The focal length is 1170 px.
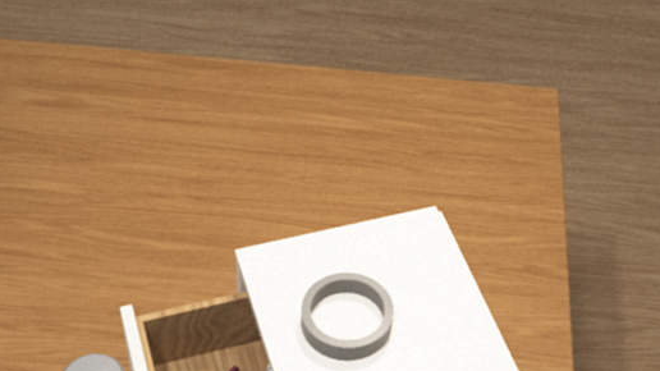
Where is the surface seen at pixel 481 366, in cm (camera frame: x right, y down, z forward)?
(15.4, 18.4, 119.1)

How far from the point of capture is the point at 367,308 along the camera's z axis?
4.057 feet

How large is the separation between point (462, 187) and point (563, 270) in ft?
0.663

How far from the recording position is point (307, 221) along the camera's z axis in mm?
1677

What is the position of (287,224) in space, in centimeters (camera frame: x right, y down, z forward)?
(-6.0, 5.5, 167.2)

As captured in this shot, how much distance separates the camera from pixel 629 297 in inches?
105.25

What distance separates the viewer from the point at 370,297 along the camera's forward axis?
124.0 centimetres

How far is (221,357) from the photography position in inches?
52.83

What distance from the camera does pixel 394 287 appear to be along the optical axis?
1257 mm

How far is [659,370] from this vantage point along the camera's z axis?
8.333 feet

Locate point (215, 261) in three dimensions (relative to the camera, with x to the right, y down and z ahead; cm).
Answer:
(-15.6, 10.4, 162.4)

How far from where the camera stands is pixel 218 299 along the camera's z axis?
50.76 inches

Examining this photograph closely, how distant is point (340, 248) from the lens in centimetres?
129.1
